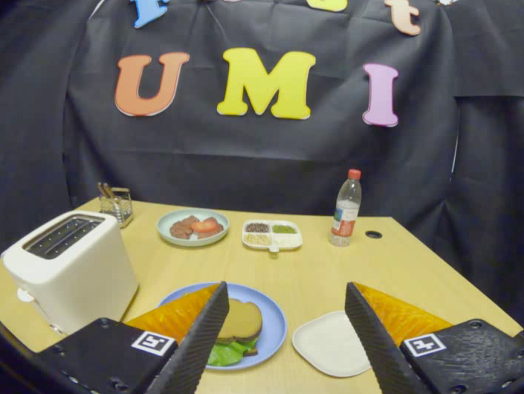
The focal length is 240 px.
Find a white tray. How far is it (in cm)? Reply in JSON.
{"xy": [285, 242], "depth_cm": 59.7}
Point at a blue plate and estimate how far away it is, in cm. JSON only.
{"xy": [272, 337], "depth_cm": 27.8}
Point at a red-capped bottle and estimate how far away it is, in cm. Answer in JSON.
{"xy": [348, 197], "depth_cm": 60.1}
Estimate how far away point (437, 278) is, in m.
0.452
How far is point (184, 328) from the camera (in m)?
0.078
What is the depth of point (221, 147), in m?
0.860
